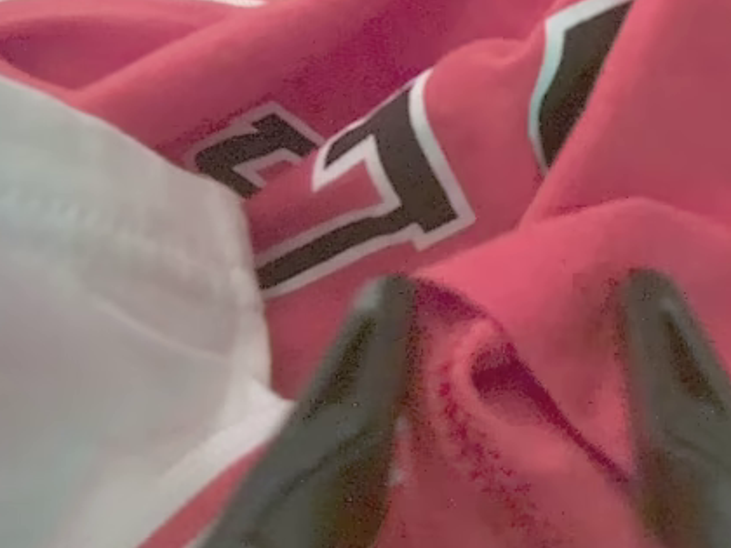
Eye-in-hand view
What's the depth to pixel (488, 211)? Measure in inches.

4.7 inches.

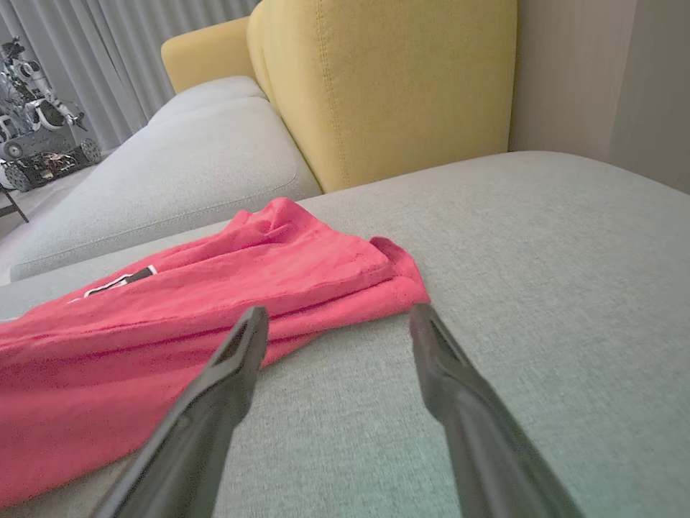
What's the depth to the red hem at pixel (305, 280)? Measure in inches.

8.8 inches.

